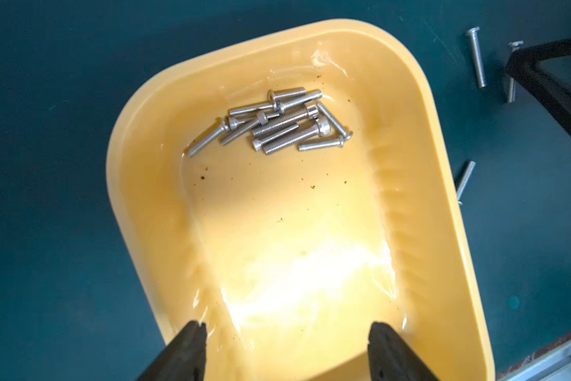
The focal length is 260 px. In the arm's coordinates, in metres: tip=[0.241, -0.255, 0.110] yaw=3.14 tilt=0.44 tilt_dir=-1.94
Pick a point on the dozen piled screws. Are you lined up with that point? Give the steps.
Dozen piled screws: pixel (282, 127)
Where the gripper would land: (267, 257)
Offset right in the image ~ 0.011 m
Offset up in the image ~ 0.087 m
Image right, in the arm's axes = (cos(yaw), sin(yaw)) = (cos(3.14), sin(3.14)) = (-1.000, 0.002)
Image up, in the arm's axes = (-sin(yaw), cos(yaw)) = (-0.002, -1.000)
Move = offset right * image right + offset up * image up = 0.011 * (-1.000, 0.002) + 0.087 * (-0.002, -1.000) = (-0.011, -0.087) m
New position = tip + move = (0.241, -0.255) + (-0.011, -0.087) = (0.230, -0.342) m
Distance to move = sqrt((-0.011)**2 + (-0.087)**2) = 0.088 m
Lined up (within 0.02 m)? 0.088 >= 0.02, so no
